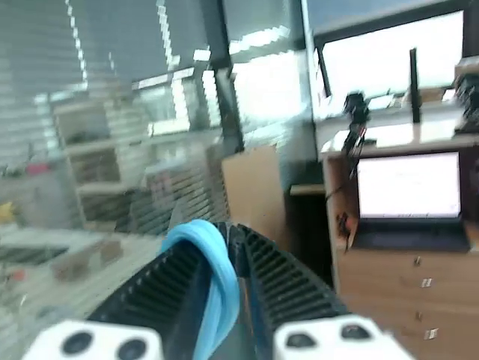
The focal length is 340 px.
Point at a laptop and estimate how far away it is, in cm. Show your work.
Pixel: (407, 187)
Edges: (411, 155), (411, 249)
Span in the image = 249 − 155 = 94 px
True span ≈ 39.2 cm
Depth = focal length × true span / span in the image = 340 × 39.2 / 94 = 141.8 cm
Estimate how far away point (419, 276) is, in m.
1.285
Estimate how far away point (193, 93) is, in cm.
122.4
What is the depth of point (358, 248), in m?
1.343
